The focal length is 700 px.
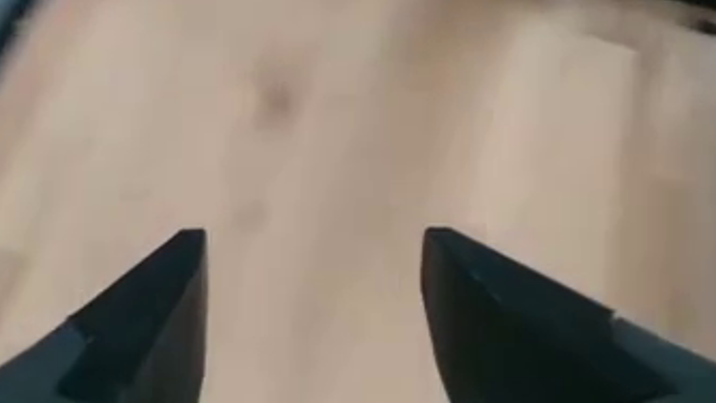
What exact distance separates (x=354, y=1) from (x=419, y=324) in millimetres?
269

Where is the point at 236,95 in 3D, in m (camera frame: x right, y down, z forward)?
(-0.095, -0.083, 0.527)

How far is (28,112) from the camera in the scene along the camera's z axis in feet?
1.64

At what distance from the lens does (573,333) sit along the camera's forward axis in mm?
74

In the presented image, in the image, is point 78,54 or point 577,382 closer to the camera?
point 577,382

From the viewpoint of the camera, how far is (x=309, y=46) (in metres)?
0.55

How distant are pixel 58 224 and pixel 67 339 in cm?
44.6

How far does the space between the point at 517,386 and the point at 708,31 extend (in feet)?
1.99

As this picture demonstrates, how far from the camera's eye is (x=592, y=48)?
58.3 cm

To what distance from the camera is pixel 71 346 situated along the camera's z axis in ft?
0.21

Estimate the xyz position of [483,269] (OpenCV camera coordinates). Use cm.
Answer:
(1.5, 0.8, 9.0)

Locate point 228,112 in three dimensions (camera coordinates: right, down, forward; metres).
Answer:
(-0.101, -0.069, 0.521)

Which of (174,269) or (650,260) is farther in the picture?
(650,260)

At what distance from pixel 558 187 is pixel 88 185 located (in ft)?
1.13

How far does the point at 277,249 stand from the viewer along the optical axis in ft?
1.60

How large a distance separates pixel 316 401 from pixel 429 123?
0.22m

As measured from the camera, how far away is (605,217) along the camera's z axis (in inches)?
20.80

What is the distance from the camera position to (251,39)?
0.55 m

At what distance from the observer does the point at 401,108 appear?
21.31 inches

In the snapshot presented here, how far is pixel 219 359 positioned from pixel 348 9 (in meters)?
0.30

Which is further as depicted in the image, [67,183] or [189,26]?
[189,26]

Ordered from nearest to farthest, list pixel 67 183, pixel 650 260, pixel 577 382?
pixel 577 382 < pixel 67 183 < pixel 650 260

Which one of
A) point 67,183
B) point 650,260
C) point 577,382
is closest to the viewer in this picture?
point 577,382
